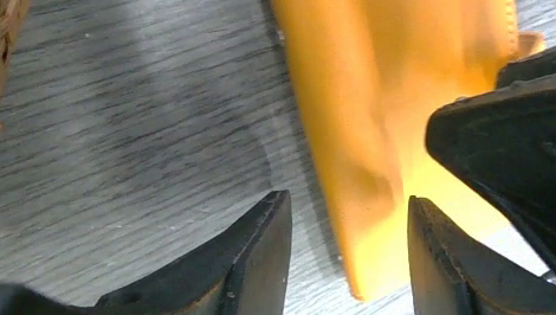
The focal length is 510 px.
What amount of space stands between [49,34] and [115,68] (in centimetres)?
1.6

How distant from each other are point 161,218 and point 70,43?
0.051m

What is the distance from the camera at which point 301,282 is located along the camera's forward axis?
6.80 inches

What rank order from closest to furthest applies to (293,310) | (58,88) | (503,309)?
(503,309)
(58,88)
(293,310)

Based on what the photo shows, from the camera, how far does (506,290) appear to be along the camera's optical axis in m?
0.076

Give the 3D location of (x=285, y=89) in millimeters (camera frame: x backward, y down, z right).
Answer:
(-150, -20, 3)

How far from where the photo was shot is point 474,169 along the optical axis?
0.116 m

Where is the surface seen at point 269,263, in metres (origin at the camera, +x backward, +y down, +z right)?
(-0.110, 0.022, -0.001)

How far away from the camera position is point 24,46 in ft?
0.408

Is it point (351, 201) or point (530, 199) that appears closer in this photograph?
point (530, 199)

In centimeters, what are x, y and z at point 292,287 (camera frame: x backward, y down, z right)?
(-17.2, 4.3, 0.6)

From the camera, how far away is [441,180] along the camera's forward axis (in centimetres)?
15.4

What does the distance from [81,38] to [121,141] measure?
27 millimetres

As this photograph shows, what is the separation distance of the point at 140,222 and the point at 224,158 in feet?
0.093

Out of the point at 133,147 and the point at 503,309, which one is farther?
the point at 133,147

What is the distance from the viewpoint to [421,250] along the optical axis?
0.108 metres

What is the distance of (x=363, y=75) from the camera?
0.443 feet

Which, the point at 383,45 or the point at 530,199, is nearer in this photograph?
the point at 530,199

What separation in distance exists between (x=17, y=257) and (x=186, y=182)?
4.4 centimetres

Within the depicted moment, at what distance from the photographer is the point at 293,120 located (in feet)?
0.506

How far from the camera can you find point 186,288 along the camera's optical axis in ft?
0.281

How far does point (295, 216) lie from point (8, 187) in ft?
0.253

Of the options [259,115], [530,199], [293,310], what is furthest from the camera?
[293,310]
